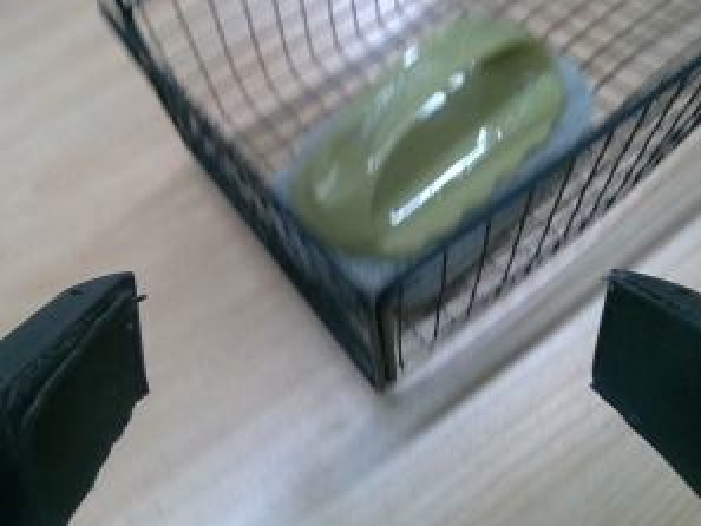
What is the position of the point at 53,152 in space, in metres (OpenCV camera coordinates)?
(-0.154, -0.058, 0.254)

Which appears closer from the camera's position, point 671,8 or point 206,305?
point 206,305

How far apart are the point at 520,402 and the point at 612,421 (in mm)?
28

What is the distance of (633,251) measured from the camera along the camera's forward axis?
0.641 ft

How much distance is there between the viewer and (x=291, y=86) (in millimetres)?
253

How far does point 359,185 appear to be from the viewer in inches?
6.34

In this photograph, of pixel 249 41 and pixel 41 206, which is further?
pixel 249 41

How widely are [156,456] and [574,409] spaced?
14.3 cm

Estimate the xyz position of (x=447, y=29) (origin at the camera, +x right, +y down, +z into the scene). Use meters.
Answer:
(0.034, -0.083, 0.184)

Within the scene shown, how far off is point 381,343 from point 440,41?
0.109m

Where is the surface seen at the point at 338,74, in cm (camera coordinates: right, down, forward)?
(-0.6, -9.3, 25.3)

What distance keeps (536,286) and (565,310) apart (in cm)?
1.3

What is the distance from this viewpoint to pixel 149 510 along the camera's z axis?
0.168 meters

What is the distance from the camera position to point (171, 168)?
23.9 cm

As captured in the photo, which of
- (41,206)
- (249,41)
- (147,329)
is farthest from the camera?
(249,41)

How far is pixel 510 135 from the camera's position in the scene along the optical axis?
18.5cm

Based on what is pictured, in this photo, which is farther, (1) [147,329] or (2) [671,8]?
(2) [671,8]

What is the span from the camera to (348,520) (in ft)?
0.533

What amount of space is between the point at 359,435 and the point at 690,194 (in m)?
0.153

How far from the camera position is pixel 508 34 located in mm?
181

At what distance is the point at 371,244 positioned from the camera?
0.165 m

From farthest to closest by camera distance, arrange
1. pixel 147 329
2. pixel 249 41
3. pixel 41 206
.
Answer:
pixel 249 41
pixel 41 206
pixel 147 329

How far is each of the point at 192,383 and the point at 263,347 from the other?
29 mm
